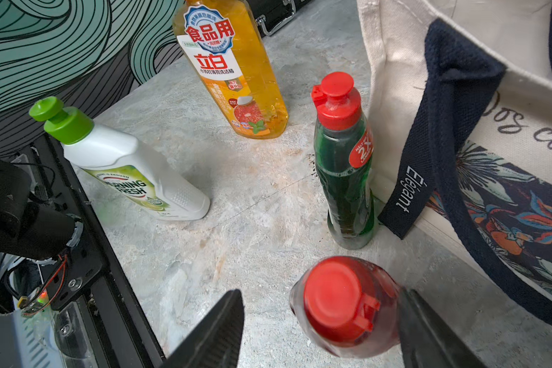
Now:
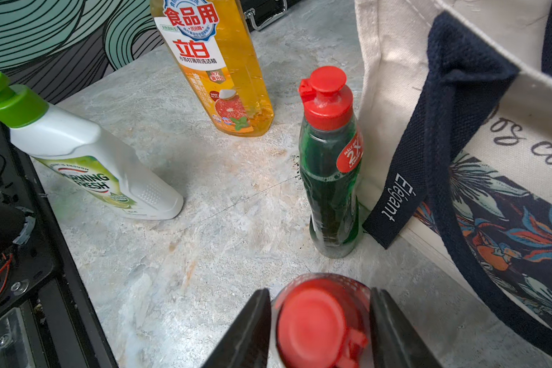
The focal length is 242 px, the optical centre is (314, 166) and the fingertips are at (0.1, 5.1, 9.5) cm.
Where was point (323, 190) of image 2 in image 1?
[338, 185]
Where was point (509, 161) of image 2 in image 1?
[514, 148]
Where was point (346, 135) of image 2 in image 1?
[357, 133]
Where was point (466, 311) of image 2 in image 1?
[483, 296]
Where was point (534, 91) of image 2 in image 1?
[522, 85]
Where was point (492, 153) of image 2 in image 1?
[497, 141]
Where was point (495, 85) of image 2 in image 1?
[487, 82]
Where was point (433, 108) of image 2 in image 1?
[434, 104]
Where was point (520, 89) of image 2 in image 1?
[511, 83]
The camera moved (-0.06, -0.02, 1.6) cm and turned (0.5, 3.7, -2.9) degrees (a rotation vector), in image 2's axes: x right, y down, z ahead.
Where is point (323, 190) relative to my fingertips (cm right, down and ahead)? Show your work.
Match in image 1: (338, 185)
Lens distortion: small
With the camera's turn undone = (338, 185) rotated by (-0.5, -3.7, 2.9) degrees = (321, 188)
Disparity in x = 321 - 323 = -2 px, too small to triangulate
Estimated depth ≈ 17.1 cm
Right of the camera = (x - centre x) * depth / focal length = (323 - 314) * 17.1 / 242 = 0.6 cm
Down from the camera = (y - centre y) * depth / focal length = (190 - 166) * 17.1 / 242 = 1.7 cm
From the fingertips = (right, down, depth) - fingertips = (0.6, 1.7, 17.1) - (0.1, 5.1, 9.5) = (0.5, -3.4, 7.6) cm
Between the fingers? no
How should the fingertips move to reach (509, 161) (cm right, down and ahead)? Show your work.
Match in image 1: (514, 148)
Lens distortion: small
With the camera's turn undone = (514, 148) rotated by (-0.5, -3.7, 2.9) degrees = (489, 160)
Disparity in x = 489 - 509 = -20 px
Pixels from centre = 489 - 314 = 175 px
Depth = (focal length * move right - pixels from centre * move ahead) / disparity = (242 * (-0.06) - 175 * 1.6) / (-20) = (-14.52 - 280) / (-20) = -294.52 / (-20) = 14.7 cm
Right of the camera = (x - centre x) * depth / focal length = (509 - 314) * 14.7 / 242 = 11.8 cm
Down from the camera = (y - centre y) * depth / focal length = (161 - 166) * 14.7 / 242 = -0.3 cm
From the fingertips = (right, down, depth) - fingertips = (11.8, -0.3, 14.7) - (0.1, 5.1, 9.5) = (11.7, -5.4, 5.2) cm
Between the fingers? no
